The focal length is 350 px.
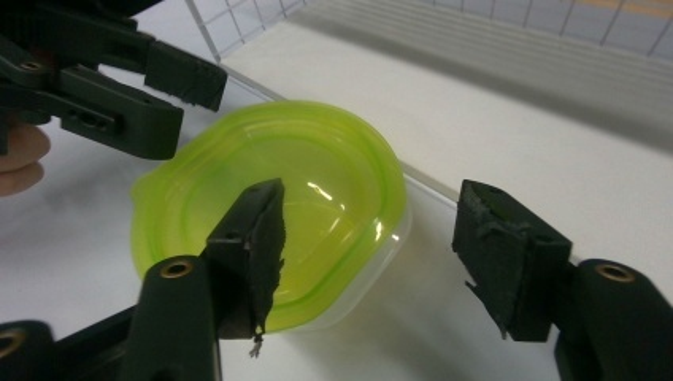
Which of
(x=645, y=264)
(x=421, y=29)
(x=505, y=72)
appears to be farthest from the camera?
(x=421, y=29)

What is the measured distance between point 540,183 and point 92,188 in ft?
0.93

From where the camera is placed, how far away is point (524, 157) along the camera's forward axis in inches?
7.12

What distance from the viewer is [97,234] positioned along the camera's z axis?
8.53 inches

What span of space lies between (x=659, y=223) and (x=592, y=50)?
0.427ft

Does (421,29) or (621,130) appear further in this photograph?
(421,29)

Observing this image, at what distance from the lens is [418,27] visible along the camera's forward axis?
10.63 inches

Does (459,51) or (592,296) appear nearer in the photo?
(592,296)

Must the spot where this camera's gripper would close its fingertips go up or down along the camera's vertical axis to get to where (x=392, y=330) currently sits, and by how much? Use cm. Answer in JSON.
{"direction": "down", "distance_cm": 5.5}

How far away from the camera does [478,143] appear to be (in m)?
0.19

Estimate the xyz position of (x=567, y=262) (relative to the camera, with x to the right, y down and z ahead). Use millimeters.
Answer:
(47, 14, 69)

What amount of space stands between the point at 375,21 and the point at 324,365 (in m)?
0.26

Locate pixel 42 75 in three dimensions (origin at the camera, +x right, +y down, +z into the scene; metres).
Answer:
(-0.102, -0.040, 0.119)

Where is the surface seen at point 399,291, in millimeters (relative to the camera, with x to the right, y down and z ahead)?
(31, 48, 166)

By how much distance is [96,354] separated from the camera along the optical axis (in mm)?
61

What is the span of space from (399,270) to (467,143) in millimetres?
82

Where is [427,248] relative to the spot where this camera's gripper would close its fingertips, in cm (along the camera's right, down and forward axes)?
(3.8, 2.1, 6.4)

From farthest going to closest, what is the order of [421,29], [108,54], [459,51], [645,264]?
[421,29], [459,51], [108,54], [645,264]

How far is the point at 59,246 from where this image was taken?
0.706 feet

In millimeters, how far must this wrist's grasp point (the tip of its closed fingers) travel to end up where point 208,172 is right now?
76

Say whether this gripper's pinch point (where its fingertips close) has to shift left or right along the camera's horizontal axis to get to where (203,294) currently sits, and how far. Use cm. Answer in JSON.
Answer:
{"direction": "left", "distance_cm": 3.2}

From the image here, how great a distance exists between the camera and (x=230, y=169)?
151 millimetres

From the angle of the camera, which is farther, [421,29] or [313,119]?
[421,29]

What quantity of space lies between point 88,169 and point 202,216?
0.572 feet

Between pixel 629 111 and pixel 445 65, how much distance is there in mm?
108

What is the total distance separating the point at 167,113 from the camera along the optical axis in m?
0.13

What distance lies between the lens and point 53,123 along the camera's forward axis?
11.76 inches
